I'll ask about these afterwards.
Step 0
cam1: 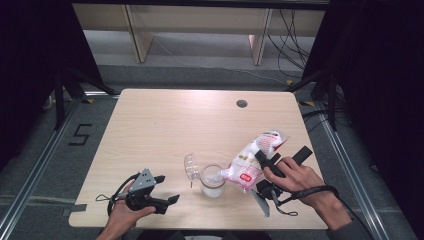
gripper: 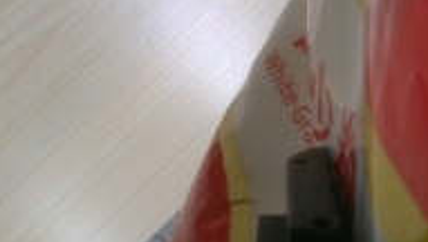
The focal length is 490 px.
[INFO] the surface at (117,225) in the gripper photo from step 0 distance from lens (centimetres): 50.4
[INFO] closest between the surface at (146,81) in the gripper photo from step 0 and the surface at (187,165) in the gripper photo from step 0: surface at (146,81) in the gripper photo from step 0
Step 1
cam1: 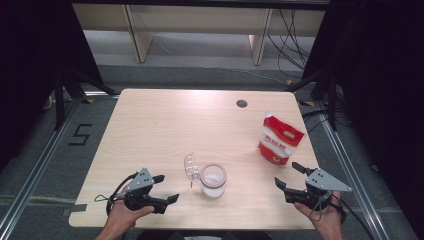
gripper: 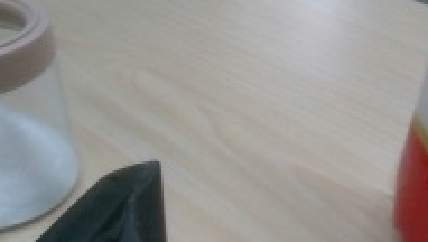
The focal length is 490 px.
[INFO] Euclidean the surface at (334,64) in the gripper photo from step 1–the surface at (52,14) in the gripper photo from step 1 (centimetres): 26.2
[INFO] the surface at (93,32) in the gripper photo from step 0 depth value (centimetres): 28.0
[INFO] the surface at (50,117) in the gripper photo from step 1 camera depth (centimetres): 24.3
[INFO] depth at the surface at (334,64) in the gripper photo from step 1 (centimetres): 41.1
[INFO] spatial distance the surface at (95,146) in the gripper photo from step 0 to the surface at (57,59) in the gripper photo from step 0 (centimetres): 10.3
